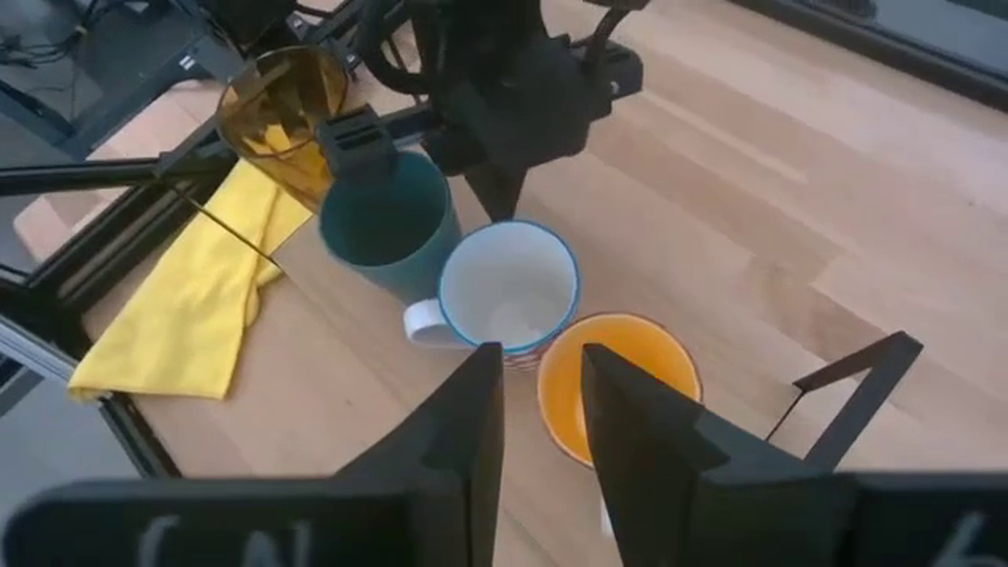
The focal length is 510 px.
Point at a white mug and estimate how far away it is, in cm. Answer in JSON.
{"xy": [509, 289], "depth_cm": 31.3}
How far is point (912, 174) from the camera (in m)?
0.437
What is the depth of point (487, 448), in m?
0.071
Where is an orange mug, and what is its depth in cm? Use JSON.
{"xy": [635, 337], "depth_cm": 28.7}
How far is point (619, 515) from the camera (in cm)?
8.3
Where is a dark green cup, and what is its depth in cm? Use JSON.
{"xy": [389, 230], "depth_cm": 37.4}
